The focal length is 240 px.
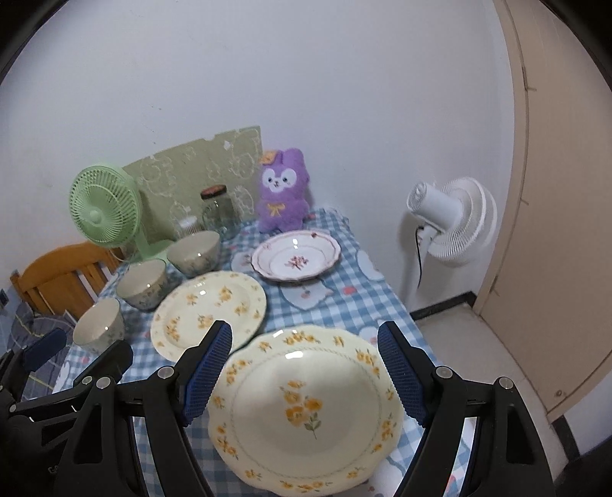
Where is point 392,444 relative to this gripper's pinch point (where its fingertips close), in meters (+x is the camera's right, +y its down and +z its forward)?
(0.083, 0.134, 0.033)

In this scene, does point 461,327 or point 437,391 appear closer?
point 437,391

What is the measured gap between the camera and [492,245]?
0.934 meters

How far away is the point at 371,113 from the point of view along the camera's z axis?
57.7 centimetres

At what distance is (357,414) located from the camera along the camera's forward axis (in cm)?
21.6

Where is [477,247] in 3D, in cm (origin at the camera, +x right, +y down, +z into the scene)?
(47.1, -4.3, 51.4)

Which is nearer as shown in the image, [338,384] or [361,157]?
[338,384]

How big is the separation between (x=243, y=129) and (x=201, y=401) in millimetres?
643

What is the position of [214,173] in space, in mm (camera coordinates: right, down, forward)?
(-251, -253, 599)

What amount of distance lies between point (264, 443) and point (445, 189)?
2.711 feet

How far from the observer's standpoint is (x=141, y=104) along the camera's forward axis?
42.8cm

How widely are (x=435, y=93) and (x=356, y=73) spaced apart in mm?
297

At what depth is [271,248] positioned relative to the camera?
51.0cm

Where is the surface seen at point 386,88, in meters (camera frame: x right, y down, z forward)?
(0.248, -0.524, 0.535)

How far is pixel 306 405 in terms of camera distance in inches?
9.32

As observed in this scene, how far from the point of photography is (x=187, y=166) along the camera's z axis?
57.0cm

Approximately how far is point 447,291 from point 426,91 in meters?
0.990

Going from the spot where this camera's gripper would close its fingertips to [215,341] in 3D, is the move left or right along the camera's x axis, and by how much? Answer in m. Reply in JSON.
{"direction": "left", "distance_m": 0.039}

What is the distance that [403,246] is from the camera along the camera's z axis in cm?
86.6

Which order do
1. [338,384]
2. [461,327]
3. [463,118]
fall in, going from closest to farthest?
[338,384] < [463,118] < [461,327]

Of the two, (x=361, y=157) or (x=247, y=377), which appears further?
(x=361, y=157)

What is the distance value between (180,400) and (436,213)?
682 mm

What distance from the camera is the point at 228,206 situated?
58.5 cm

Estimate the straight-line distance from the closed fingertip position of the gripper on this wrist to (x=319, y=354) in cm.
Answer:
17.2

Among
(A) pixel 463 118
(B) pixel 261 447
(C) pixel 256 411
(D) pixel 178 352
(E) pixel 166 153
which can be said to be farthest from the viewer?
(A) pixel 463 118

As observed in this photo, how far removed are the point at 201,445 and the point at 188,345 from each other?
6.38 inches

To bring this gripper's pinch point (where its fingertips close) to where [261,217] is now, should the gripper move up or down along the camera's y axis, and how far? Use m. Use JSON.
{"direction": "up", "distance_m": 0.155}
